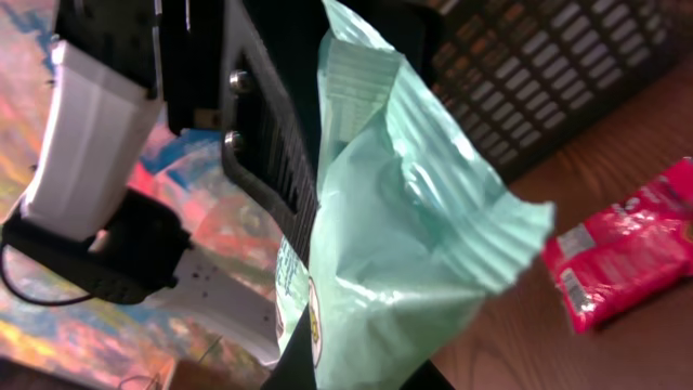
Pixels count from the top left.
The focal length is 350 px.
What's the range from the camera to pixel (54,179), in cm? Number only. 25.2
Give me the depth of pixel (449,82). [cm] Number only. 40.7
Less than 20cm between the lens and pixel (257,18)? yes
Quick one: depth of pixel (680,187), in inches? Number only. 12.8
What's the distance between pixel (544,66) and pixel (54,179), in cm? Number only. 48.4
